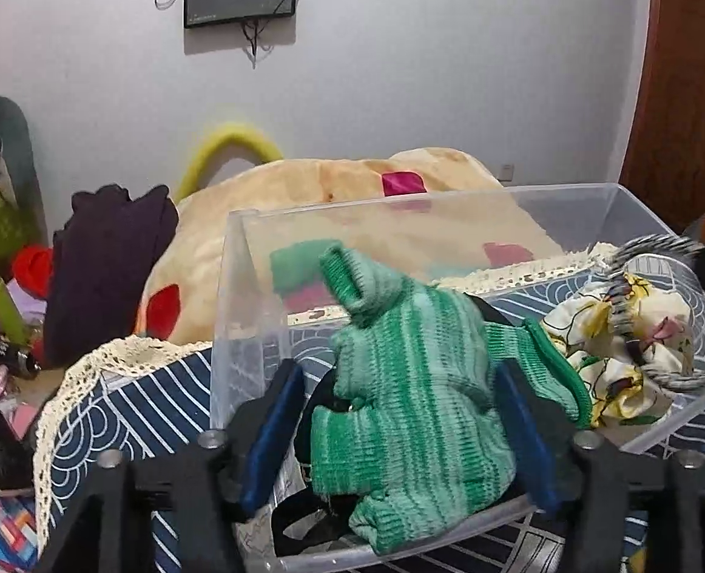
Question: Determine whether the spot at pixel (270,360) or the spot at pixel (256,202) is closer to the camera.
Answer: spot at pixel (270,360)

Question: Based on this photo, what's the distance between the spot at pixel (512,235) and the spot at pixel (448,101) (centimetres)? Digits only.
Answer: 144.7

Question: What's the camera's distance to the spot at pixel (252,35) (centimetres)? Digits only.
Answer: 108.7

Question: Please report the distance between the lens and the spot at pixel (512,235). Measure in centimetres. Digits only.
Answer: 21.9

Question: What's the distance from my viewpoint to the spot at pixel (448,101) (centimetres)? Digits only.
Answer: 141.5

